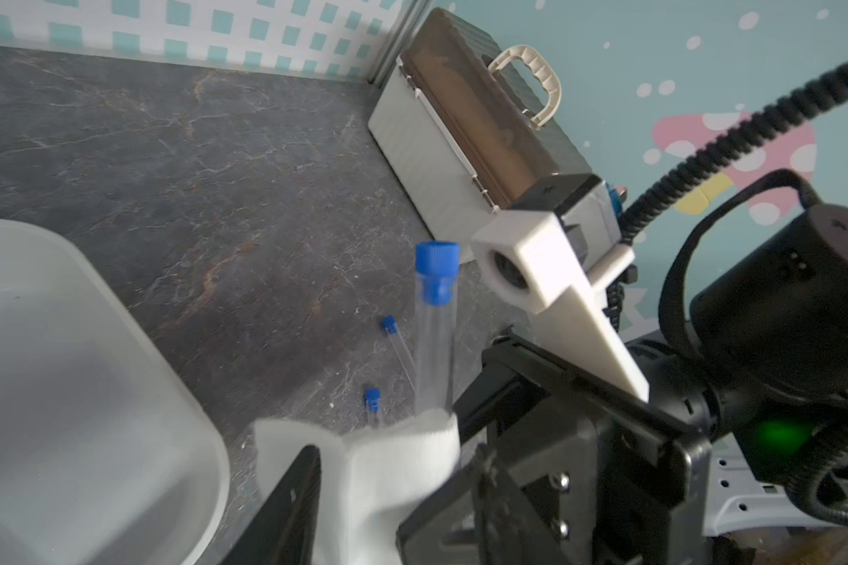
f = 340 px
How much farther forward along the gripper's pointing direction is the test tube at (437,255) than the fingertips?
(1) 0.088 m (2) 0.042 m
2
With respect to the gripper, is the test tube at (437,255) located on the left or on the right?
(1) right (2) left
1
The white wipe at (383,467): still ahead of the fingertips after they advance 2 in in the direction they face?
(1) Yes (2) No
2
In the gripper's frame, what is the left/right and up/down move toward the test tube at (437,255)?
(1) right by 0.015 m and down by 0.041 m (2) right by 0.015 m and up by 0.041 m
2
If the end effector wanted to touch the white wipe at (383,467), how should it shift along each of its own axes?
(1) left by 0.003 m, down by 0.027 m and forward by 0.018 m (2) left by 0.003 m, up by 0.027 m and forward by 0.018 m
1
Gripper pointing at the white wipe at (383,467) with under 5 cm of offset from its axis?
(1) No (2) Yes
2
